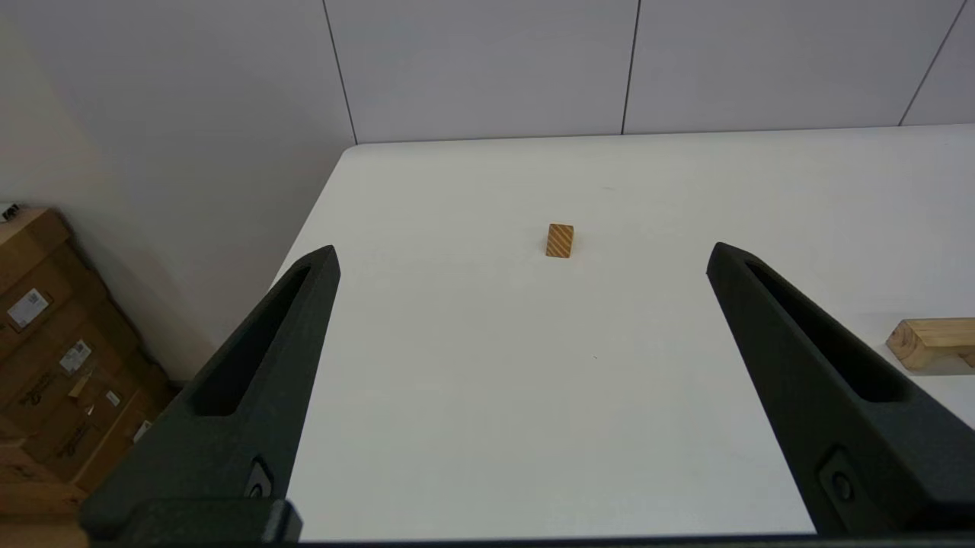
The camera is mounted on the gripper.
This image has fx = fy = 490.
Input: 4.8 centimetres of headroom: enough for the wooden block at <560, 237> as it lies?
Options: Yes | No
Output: Yes
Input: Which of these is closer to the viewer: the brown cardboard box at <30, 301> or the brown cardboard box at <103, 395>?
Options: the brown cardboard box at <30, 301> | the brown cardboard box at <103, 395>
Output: the brown cardboard box at <30, 301>
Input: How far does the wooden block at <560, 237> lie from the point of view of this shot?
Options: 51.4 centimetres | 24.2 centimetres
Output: 51.4 centimetres
